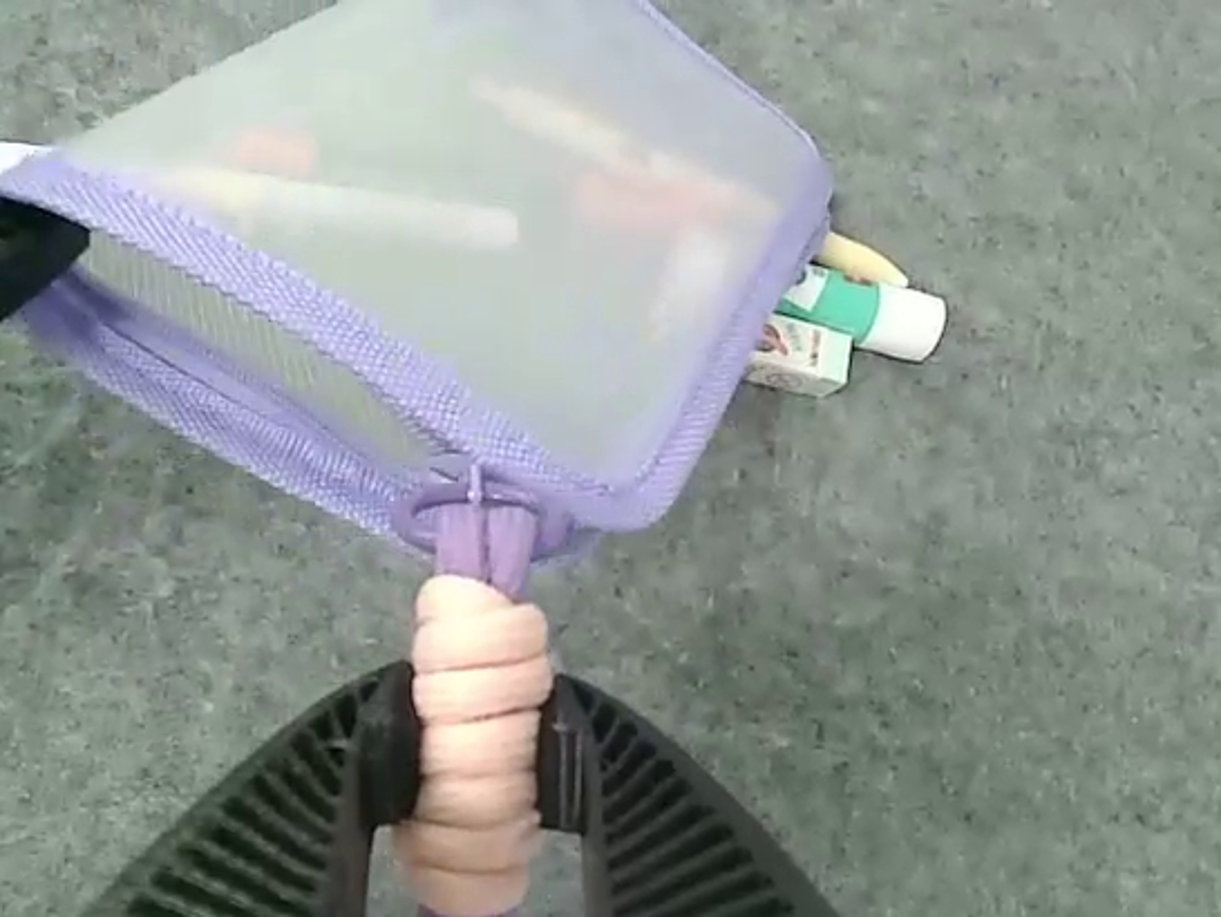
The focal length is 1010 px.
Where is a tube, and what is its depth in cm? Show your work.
Position in the image: (895, 323)
Edges: (855, 343), (870, 285)
Size in the image = √((870 − 855)² + (343 − 285)²) = 60 px
Physical size ≈ 1.7 cm
Distance = focal length × physical size ÷ size in the image = 1010 × 1.7 ÷ 60 = 28.6 cm
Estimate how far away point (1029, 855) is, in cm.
27.9
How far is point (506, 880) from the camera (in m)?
0.125
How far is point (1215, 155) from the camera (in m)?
0.349
